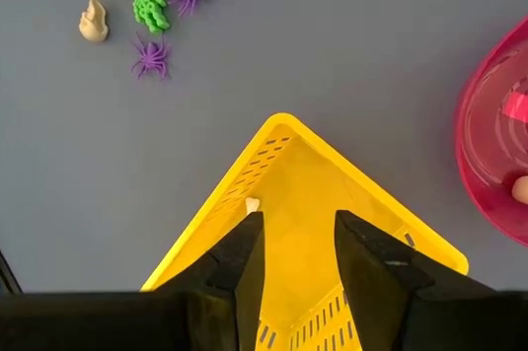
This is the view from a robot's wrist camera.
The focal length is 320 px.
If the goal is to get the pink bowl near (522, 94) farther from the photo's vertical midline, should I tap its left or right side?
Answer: left
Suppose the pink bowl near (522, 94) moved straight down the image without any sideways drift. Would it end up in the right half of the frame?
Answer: yes
